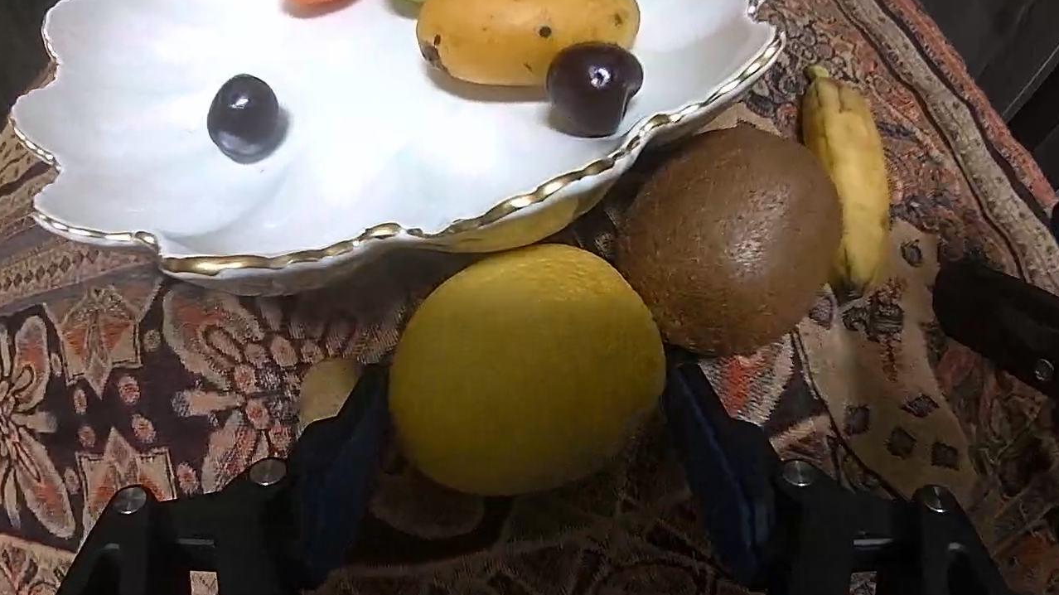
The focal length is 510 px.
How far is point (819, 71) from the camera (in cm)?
17.8
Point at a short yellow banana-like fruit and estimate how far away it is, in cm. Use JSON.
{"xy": [839, 129], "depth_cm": 14.8}
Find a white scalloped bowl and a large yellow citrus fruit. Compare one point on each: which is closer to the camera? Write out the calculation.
White scalloped bowl: pixel (389, 156), depth ~ 16.2 cm
Large yellow citrus fruit: pixel (527, 369), depth ~ 9.2 cm
Depths: 9.2 < 16.2
Closer to the camera: large yellow citrus fruit
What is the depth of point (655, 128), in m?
0.103
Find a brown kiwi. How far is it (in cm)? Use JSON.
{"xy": [729, 238], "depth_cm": 10.9}
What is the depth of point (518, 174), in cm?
15.2
